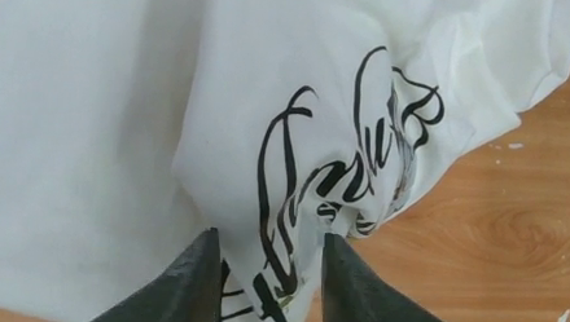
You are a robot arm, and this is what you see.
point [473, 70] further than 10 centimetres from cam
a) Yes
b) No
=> a
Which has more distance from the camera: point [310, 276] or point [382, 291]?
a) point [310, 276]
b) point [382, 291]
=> a
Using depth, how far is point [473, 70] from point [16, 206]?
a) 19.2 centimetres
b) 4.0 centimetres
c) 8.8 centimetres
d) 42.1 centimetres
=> a
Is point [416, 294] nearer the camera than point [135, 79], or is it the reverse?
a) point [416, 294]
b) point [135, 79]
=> b
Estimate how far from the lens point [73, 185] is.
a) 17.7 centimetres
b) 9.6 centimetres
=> a
